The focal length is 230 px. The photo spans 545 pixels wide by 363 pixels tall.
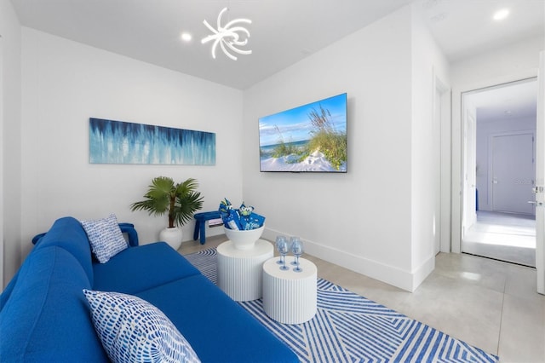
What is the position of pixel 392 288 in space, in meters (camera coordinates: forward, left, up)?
(2.31, -1.22, -1.09)

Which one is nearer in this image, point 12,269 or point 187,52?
point 12,269

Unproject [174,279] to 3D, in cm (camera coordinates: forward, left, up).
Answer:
(167, 73, -73)

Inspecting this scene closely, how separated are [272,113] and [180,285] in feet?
9.95

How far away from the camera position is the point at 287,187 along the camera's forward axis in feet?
11.8

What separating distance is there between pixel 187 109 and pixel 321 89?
2221 mm

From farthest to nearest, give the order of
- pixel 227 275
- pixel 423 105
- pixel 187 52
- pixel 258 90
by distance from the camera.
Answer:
pixel 258 90
pixel 187 52
pixel 423 105
pixel 227 275

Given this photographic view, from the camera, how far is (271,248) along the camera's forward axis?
7.27 feet

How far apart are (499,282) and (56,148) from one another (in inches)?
206

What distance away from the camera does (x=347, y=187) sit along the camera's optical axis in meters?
2.79

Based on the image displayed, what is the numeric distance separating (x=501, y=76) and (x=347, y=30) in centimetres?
203

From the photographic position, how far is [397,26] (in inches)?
90.8

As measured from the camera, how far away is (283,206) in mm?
3686

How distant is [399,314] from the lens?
1.88 metres

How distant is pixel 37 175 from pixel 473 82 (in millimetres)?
5602

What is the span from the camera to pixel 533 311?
6.21 ft

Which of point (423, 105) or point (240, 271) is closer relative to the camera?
point (240, 271)

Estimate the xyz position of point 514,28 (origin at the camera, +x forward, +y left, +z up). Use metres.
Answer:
(2.50, -2.68, 1.69)

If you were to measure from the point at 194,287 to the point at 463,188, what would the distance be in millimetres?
4138

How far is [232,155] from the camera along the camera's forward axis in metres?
4.40

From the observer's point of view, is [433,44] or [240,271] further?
[433,44]

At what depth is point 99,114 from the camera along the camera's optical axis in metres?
3.02

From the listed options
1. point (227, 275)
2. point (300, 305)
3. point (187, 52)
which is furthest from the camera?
point (187, 52)
